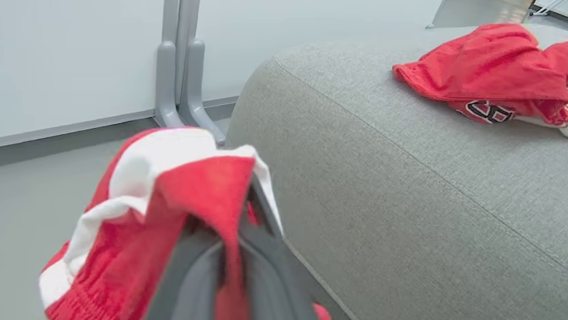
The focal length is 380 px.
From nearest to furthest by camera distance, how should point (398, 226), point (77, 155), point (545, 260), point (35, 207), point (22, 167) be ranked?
point (545, 260) → point (398, 226) → point (35, 207) → point (22, 167) → point (77, 155)

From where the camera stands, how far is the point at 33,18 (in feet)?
1.782

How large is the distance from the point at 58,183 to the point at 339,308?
541 mm

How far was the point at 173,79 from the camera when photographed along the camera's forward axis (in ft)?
2.567

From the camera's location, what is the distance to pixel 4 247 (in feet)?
1.742

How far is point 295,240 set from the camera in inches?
21.12

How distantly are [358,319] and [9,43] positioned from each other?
0.656 m

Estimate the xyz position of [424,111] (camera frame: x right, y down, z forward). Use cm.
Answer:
(15.9, -5.6, 46.4)

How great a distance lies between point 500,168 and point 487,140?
1.59 inches

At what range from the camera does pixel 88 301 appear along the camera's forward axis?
0.326 ft

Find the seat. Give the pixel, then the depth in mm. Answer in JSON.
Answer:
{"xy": [459, 217], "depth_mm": 389}

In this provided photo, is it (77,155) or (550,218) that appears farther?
(77,155)

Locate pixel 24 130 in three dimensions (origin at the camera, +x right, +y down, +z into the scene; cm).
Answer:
(-48.1, -5.5, 63.5)

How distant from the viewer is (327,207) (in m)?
0.478

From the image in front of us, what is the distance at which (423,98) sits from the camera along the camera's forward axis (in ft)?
1.579

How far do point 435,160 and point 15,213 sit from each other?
0.643 metres

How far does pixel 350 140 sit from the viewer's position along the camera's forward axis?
18.04 inches

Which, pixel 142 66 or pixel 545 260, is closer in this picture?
pixel 545 260
